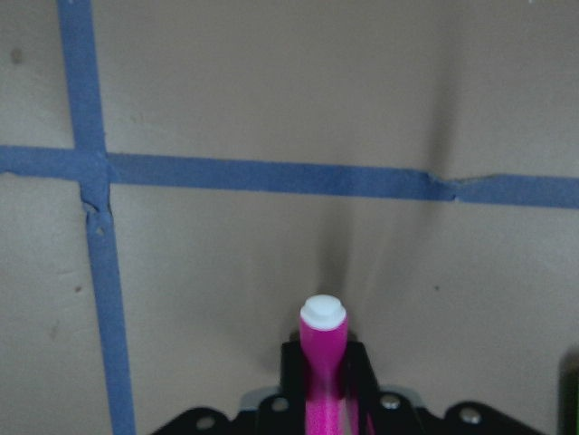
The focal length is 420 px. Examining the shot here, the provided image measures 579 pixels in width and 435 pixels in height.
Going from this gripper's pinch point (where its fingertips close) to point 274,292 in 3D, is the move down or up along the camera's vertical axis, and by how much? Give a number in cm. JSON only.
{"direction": "up", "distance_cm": 3.1}

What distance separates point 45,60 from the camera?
0.411 feet

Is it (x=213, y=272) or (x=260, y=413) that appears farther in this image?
(x=213, y=272)

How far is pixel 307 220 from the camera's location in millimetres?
139

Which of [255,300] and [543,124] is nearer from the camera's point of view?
[543,124]

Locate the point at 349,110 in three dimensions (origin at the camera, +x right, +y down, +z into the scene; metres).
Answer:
(0.017, -0.032, 0.126)

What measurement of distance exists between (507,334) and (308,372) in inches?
2.85

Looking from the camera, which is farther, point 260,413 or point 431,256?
point 431,256

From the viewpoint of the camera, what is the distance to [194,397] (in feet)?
0.549

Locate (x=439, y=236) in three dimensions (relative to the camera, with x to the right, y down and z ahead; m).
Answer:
(0.049, 0.006, 0.139)

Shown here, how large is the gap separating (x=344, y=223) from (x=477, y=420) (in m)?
0.066

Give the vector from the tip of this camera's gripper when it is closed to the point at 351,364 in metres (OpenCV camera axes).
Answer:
(0.008, -0.009, -0.020)

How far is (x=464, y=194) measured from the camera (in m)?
0.133

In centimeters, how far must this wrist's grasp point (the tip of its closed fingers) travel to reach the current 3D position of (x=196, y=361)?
4.8

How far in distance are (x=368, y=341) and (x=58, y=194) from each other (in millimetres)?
119

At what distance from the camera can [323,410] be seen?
14.8 cm

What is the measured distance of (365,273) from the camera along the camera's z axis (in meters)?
0.145

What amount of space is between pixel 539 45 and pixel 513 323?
91mm

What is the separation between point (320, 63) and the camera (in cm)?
12.2

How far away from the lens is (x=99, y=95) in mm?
128

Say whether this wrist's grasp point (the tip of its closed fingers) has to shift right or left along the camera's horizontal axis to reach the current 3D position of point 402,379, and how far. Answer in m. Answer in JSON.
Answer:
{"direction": "right", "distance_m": 0.030}

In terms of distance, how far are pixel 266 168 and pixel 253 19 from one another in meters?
0.043

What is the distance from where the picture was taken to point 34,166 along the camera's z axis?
0.450 ft

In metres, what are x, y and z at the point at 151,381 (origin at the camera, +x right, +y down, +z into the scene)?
(-0.055, 0.065, 0.166)
